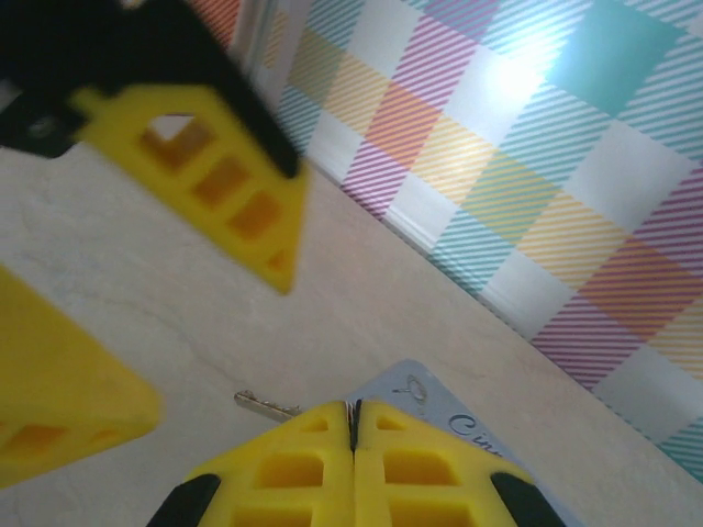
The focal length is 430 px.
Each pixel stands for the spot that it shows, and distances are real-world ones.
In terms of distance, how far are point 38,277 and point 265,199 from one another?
32.4 centimetres

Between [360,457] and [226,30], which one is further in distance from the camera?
[226,30]

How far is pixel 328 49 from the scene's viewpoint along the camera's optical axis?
0.63 m

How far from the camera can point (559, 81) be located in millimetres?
469

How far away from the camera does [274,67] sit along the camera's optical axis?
0.69m

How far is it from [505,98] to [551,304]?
0.834ft

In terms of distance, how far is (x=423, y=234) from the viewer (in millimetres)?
608

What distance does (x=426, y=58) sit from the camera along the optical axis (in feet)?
1.80

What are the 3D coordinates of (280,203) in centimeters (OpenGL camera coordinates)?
(-1.3, 1.2, -8.6)

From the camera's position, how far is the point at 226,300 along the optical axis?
38.2 centimetres

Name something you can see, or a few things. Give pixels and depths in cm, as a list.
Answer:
- key [264,403]: 31.7 cm

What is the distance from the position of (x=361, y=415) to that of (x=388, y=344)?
34.6cm

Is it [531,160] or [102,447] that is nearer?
[102,447]

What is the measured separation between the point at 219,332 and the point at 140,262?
0.10 meters

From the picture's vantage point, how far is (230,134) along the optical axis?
0.233ft

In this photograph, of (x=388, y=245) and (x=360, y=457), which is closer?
(x=360, y=457)

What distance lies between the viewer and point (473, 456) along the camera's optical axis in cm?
6.9

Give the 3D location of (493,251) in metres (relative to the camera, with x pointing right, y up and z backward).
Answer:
(0.190, 0.017, -0.554)
